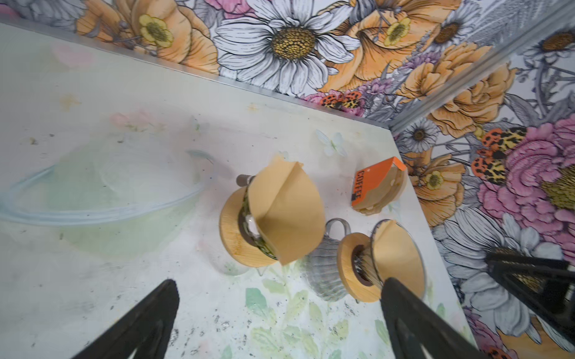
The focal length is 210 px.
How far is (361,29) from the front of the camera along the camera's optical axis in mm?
484

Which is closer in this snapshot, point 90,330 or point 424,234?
point 90,330

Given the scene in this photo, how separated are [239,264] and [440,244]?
710 millimetres

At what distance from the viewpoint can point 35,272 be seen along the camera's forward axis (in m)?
0.242

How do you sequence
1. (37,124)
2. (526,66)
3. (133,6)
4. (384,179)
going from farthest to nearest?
(526,66)
(384,179)
(133,6)
(37,124)

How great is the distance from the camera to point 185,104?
0.424 metres

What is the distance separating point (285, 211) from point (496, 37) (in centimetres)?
76.6

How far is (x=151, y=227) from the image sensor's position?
31.7 centimetres

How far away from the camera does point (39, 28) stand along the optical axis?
1.141 feet

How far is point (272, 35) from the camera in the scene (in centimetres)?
45.9

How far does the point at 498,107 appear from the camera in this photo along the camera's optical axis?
623mm

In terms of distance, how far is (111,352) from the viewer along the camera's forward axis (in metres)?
0.061

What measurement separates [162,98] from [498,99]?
0.891 meters

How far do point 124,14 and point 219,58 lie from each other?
183mm

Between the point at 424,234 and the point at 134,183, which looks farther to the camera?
the point at 424,234

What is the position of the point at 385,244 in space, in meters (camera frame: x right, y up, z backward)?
(0.151, -0.094, -0.335)

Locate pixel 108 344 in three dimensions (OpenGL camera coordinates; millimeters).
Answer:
(-53, -46, -62)

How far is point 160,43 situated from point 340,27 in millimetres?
396

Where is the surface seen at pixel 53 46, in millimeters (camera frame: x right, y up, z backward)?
(-403, 215, -341)

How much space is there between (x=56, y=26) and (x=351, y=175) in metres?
0.707

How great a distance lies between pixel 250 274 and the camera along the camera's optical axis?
0.364 metres

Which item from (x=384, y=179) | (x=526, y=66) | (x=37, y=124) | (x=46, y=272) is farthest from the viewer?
(x=526, y=66)
